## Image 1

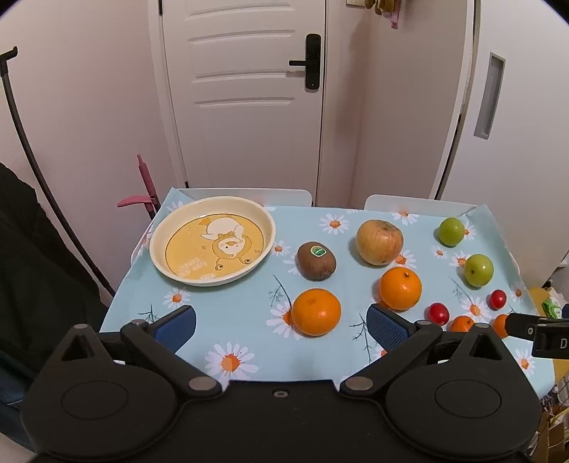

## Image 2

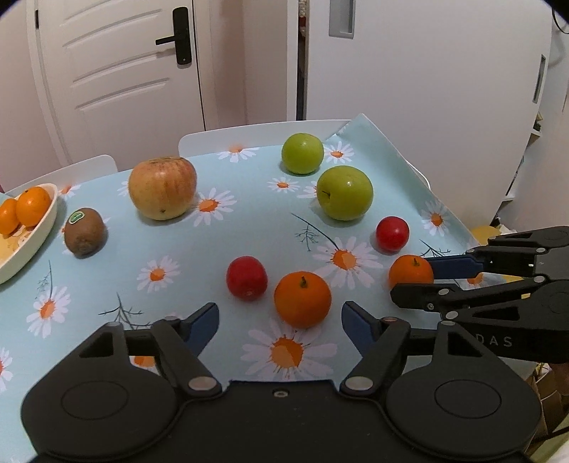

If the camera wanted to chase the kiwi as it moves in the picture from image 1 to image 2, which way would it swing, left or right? Left.
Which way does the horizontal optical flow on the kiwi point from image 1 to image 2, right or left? Left.
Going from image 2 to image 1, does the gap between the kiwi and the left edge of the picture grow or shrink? Grow.
